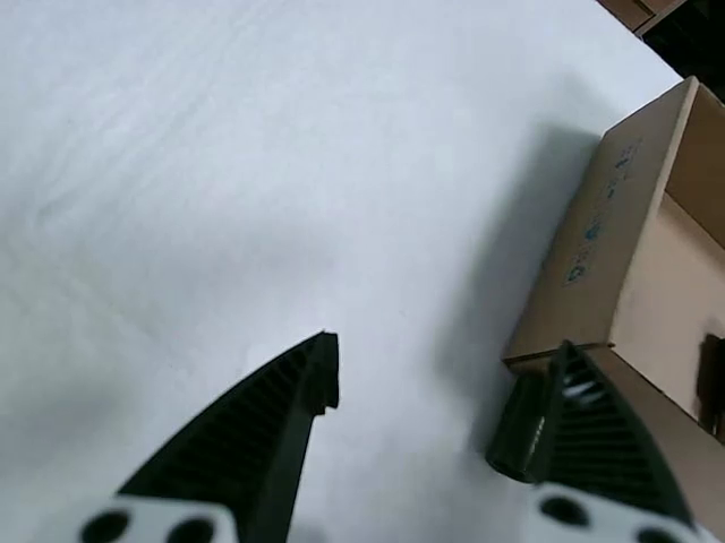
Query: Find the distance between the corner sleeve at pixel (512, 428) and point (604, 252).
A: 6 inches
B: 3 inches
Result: B
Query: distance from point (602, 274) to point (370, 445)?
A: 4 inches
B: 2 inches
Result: A
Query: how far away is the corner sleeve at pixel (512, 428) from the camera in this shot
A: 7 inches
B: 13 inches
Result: A
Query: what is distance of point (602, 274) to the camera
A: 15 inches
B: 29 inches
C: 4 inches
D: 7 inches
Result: D
